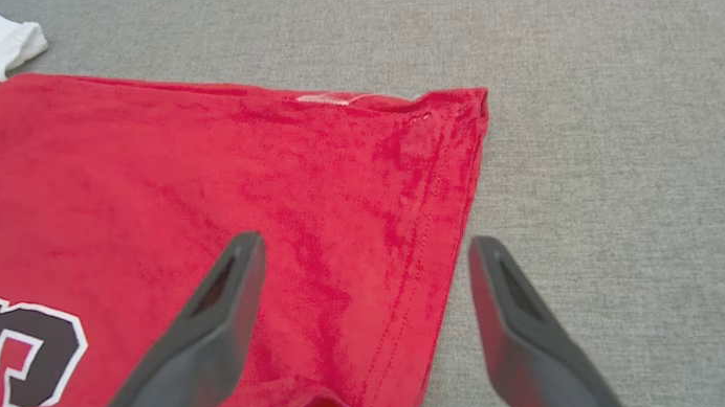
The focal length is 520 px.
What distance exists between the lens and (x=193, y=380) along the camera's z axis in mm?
73

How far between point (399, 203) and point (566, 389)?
5.74 inches

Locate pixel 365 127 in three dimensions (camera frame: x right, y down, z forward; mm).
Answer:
(1, -35, 237)

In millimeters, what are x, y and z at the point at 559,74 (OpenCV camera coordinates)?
(93, -61, 246)

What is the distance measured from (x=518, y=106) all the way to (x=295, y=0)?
0.509ft

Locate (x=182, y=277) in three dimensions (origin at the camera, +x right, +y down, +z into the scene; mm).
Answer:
(-74, 31, 210)

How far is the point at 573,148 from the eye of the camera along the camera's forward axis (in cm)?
22.1

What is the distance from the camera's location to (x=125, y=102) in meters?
0.267

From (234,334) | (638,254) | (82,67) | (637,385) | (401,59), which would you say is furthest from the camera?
(82,67)

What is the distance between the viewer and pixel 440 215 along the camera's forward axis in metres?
0.208

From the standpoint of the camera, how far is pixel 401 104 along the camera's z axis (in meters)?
0.235

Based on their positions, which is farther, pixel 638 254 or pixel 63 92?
pixel 63 92

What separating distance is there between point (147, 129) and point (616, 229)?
0.219 meters

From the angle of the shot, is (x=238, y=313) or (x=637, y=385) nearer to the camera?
(x=238, y=313)

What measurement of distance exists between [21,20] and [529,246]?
369mm

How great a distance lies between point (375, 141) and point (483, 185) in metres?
0.052

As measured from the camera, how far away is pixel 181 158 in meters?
0.244

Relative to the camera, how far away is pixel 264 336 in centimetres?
18.9

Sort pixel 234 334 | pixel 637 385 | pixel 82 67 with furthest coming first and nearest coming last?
pixel 82 67 → pixel 637 385 → pixel 234 334

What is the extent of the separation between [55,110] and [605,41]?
28.5 centimetres

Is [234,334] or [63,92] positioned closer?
[234,334]

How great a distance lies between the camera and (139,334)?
0.201 meters

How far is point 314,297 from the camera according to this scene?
0.648 feet
